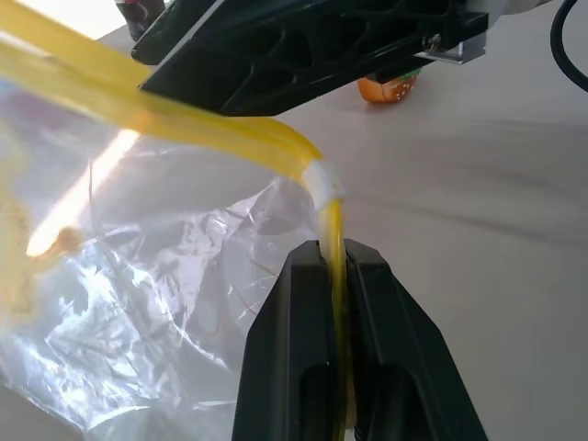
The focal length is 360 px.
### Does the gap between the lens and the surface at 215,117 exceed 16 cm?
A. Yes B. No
B. No

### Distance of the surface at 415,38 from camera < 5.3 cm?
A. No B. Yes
A. No

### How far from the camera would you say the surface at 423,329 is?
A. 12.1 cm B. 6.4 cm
B. 6.4 cm

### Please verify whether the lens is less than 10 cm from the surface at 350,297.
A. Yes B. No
A. Yes

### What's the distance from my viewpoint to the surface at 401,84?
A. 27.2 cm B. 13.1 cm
A. 27.2 cm

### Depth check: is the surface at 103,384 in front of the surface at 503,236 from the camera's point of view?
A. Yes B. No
A. Yes

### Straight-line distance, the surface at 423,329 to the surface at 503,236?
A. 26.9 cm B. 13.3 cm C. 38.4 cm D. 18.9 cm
B. 13.3 cm

